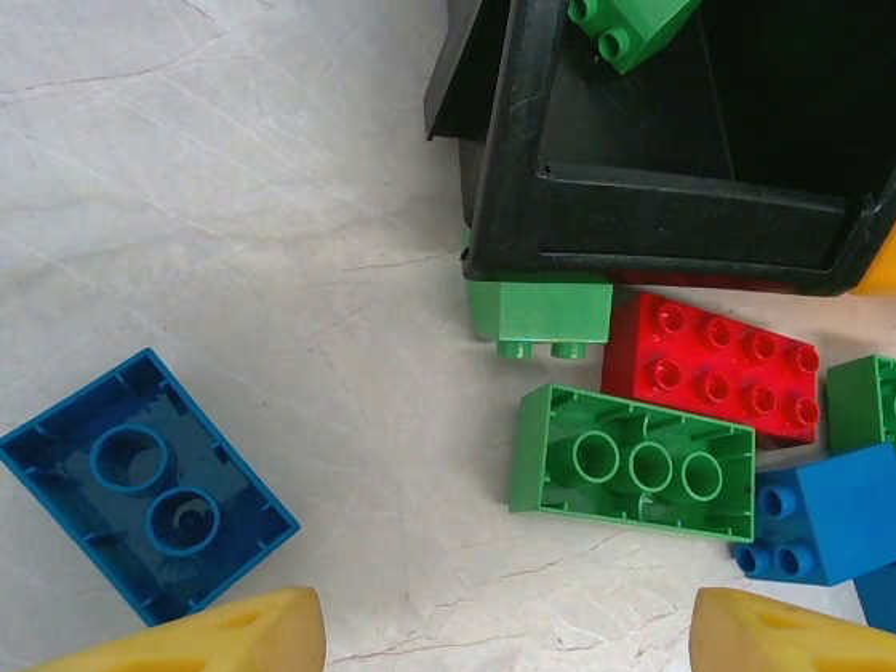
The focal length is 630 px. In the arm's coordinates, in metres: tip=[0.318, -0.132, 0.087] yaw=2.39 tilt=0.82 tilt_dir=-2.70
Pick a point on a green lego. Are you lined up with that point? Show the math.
Green lego: at (628, 23)
Spot straight below the gripper: (403, 603)
Offset right in the image ≈ 0.057 m
Offset up in the image ≈ 0.171 m
Image right, in the arm's axes = (cos(yaw), sin(yaw)) = (cos(2.39), sin(2.39)) = (-0.731, 0.683)
Image up, in the arm's axes = (-sin(yaw), cos(yaw)) = (-0.683, -0.731)
Move = offset right × image right + offset up × image up = 0.057 × (-0.731, 0.683) + 0.171 × (-0.683, -0.731) = (-0.158, -0.086) m
New position = tip + move = (0.318, -0.132) + (-0.158, -0.086) = (0.160, -0.218) m
Distance to move = √((-0.158)² + (-0.086)²) = 0.180 m
Lined up (within 0.02 m)? 0.180 ≥ 0.02, so no
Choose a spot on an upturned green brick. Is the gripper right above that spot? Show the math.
Upturned green brick: at (636, 464)
Spot straight below the gripper: (403, 603)
Offset right in the image ≈ 0.058 m
Offset up in the image ≈ 0.035 m
Image right, in the arm's axes = (cos(yaw), sin(yaw)) = (cos(2.39), sin(2.39)) = (-0.731, 0.683)
Image up, in the arm's axes = (-sin(yaw), cos(yaw)) = (-0.683, -0.731)
Move = offset right × image right + offset up × image up = 0.058 × (-0.731, 0.683) + 0.035 × (-0.683, -0.731) = (-0.066, 0.014) m
New position = tip + move = (0.318, -0.132) + (-0.066, 0.014) = (0.252, -0.118) m
Distance to move = √((-0.066)² + 0.014²) = 0.067 m
Lined up (within 0.02 m)? 0.067 ≥ 0.02, so no
